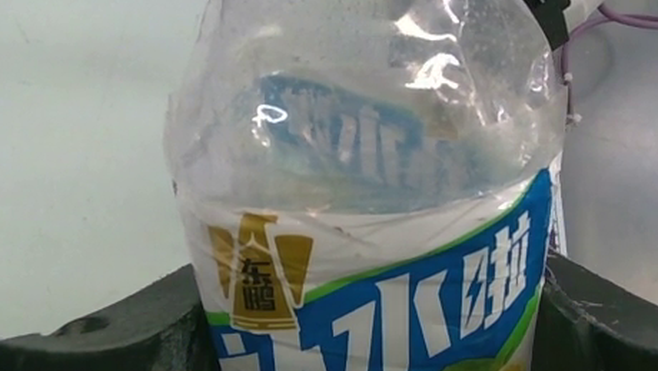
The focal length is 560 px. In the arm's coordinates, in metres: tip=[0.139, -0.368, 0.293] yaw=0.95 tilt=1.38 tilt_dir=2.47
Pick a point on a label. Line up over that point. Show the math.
Label: pixel (371, 334)
Where the gripper would land: (387, 222)
Offset right in the image: about -0.015 m
Offset up in the image: about -0.039 m
Image right, in the arm's axes = (cos(yaw), sin(yaw)) = (cos(0.95), sin(0.95)) = (0.582, 0.813)
Image up, in the arm's axes = (-sin(yaw), cos(yaw)) = (-0.813, 0.582)
Move = offset right * image right + offset up * image up = -0.015 * (0.582, 0.813) + (-0.039) * (-0.813, 0.582) = (0.023, -0.035) m
Target = tip + move = (0.139, -0.368) + (0.023, -0.035) = (0.162, -0.403) m
Distance to move = sqrt(0.023^2 + (-0.035)^2) = 0.042 m
Lined up already (within 0.02 m)? 0.042 >= 0.02, so no
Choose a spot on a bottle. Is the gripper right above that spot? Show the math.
Bottle: pixel (362, 138)
Where the gripper would land: (387, 222)
Offset right in the image: about -0.018 m
Offset up in the image: about -0.016 m (as if seen from straight overhead; perspective puts the point's pixel above the landing spot)
Image right, in the arm's axes = (cos(yaw), sin(yaw)) = (cos(0.95), sin(0.95)) = (0.582, 0.813)
Image up, in the arm's axes = (-sin(yaw), cos(yaw)) = (-0.813, 0.582)
Move = offset right * image right + offset up * image up = -0.018 * (0.582, 0.813) + (-0.016) * (-0.813, 0.582) = (0.003, -0.024) m
Target = tip + move = (0.139, -0.368) + (0.003, -0.024) = (0.142, -0.392) m
Distance to move = sqrt(0.003^2 + (-0.024)^2) = 0.024 m
Lined up (within 0.02 m)? 0.024 >= 0.02, so no
